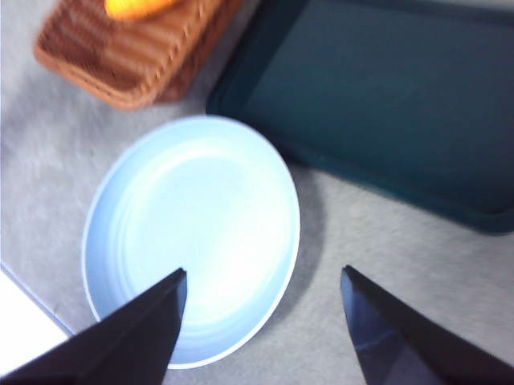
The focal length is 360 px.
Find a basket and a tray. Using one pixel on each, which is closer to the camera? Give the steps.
Basket: at (132, 48), depth ≈ 39.1 cm
Tray: at (385, 96), depth ≈ 27.9 cm
Depths: 27.9 < 39.1
Closer: tray
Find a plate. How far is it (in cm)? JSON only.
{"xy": [193, 236], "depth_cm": 31.0}
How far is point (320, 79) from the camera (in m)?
0.30
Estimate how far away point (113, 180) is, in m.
0.34
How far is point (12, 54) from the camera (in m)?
0.50
